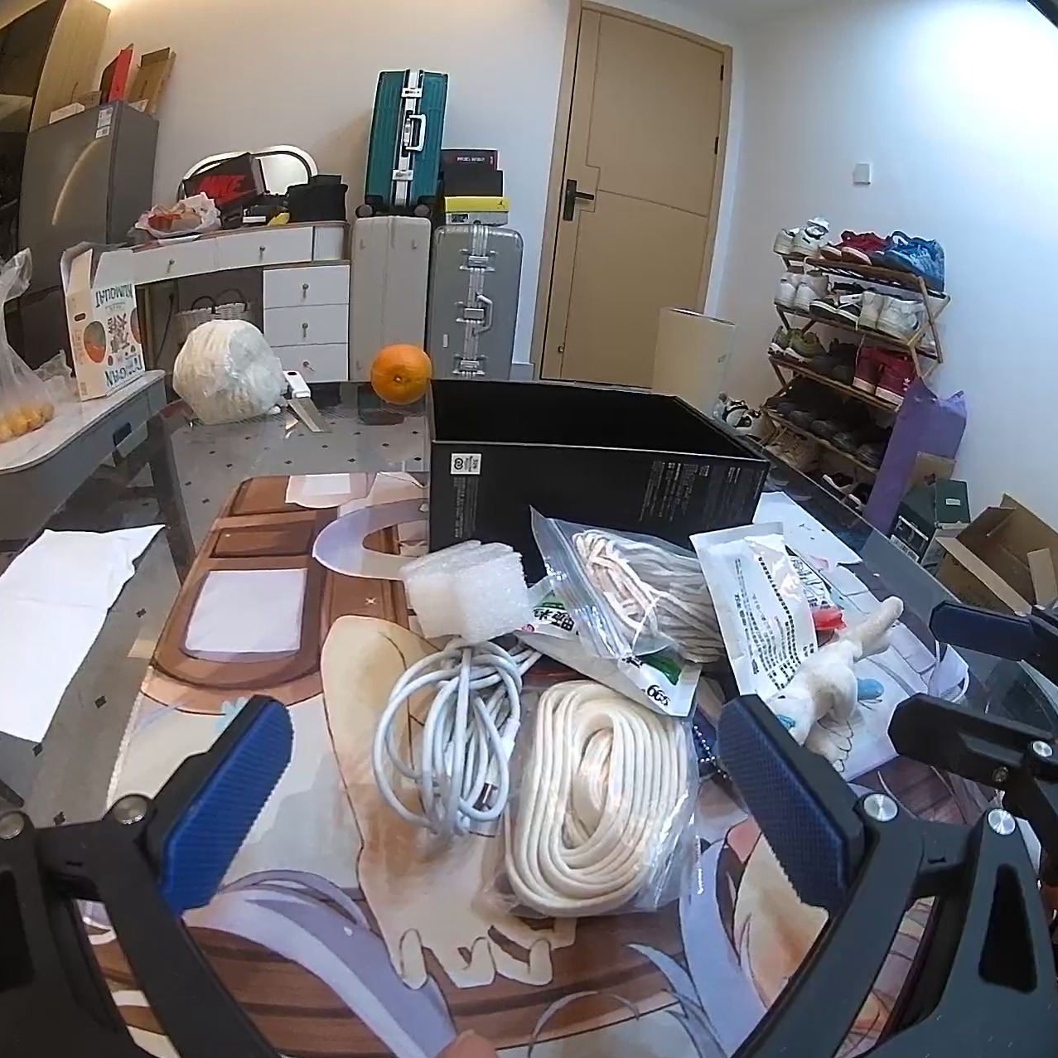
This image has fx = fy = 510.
Q: Is the printed table mat at (361, 829) or the orange at (400, 375) the nearer one?
A: printed table mat
Q: Across, is the orange at (400, 375) bigger than 1 inch? Yes or no?
A: yes
Q: What distance is the open black box at (593, 481) from the camera at in inches? Round it. Just the number.
A: 9
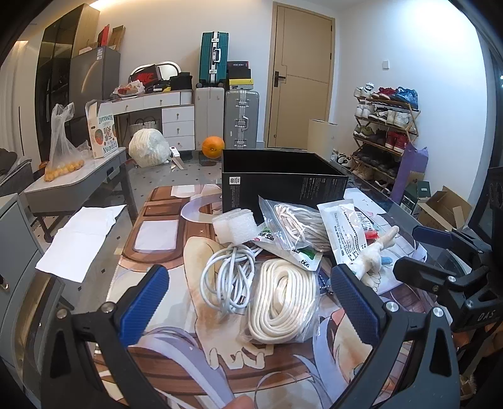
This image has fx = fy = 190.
Q: Is the orange at (213, 146) or the open black box at (283, 176) the nearer one?
A: open black box
Q: What distance is the white medicine pouch at (349, 229) from the camera at in inches? Round it. Just the number.
A: 8
